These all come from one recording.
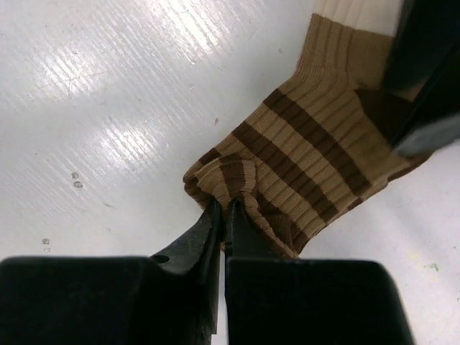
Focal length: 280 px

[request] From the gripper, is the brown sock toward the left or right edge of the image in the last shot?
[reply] right
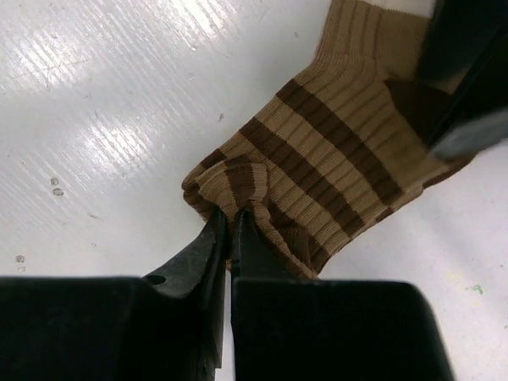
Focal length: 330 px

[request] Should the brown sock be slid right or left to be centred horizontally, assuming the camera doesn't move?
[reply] left
